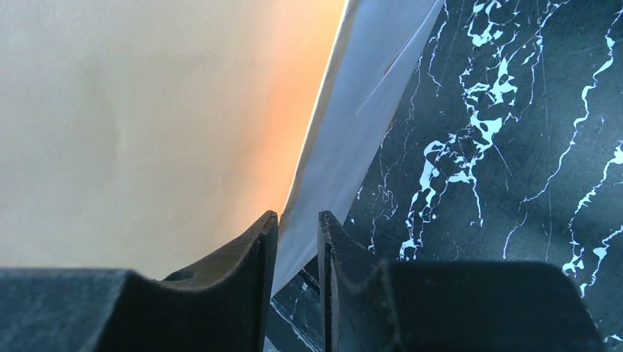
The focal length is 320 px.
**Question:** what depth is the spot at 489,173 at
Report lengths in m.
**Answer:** 0.280 metres

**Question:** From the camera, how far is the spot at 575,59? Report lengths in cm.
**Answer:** 24.3 centimetres

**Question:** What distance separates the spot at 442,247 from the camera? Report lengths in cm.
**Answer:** 30.6 centimetres

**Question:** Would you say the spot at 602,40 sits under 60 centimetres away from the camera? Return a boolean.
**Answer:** True

